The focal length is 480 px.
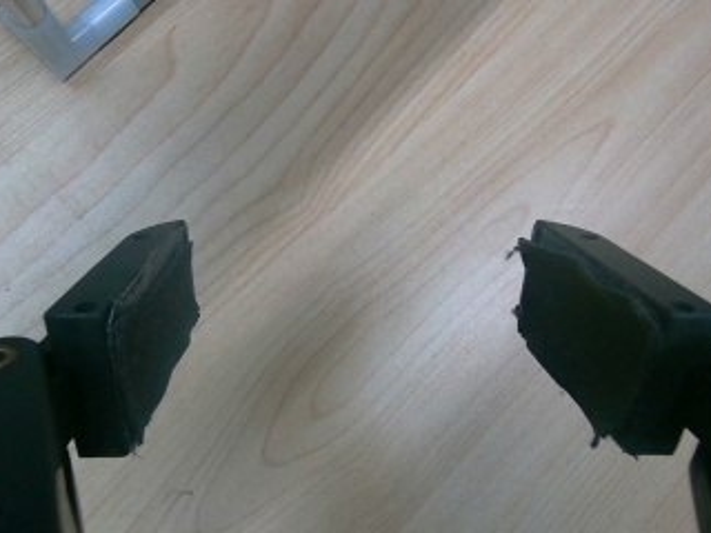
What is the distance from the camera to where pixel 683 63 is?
19.6 centimetres

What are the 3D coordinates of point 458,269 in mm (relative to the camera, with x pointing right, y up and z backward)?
(36, -1, -172)

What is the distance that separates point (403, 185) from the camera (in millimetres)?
172

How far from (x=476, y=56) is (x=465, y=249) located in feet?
0.241

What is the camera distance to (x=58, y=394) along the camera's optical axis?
73mm

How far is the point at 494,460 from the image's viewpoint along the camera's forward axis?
0.545 ft

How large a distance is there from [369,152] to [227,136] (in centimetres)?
5.0

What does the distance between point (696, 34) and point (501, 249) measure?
4.82 inches

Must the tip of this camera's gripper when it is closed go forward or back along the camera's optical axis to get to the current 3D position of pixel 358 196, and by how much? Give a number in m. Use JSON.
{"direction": "forward", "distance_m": 0.057}

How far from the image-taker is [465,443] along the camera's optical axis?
16.5cm

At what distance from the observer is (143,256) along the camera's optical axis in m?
0.090

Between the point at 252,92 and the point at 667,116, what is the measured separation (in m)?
0.158

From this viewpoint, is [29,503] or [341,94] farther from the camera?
[341,94]

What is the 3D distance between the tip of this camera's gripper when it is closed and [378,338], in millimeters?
58

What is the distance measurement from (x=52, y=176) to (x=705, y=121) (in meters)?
0.241

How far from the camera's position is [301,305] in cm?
16.2

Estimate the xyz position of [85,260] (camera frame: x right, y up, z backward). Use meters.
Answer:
(-0.089, 0.002, -0.152)

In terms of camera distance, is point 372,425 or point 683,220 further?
point 683,220

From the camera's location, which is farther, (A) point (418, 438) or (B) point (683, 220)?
(B) point (683, 220)

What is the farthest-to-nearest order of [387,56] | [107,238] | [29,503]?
[387,56] → [107,238] → [29,503]

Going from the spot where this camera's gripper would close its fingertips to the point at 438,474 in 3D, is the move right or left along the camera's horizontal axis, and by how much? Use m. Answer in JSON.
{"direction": "right", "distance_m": 0.025}

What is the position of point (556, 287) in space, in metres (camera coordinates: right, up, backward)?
(0.032, -0.003, -0.079)

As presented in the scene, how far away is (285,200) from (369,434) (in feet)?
0.274

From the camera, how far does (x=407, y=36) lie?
179 millimetres

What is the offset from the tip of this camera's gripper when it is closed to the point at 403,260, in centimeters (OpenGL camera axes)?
(1.3, 0.4, -5.7)

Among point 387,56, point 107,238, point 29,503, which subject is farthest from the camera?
point 387,56

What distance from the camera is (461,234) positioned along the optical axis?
0.173 meters
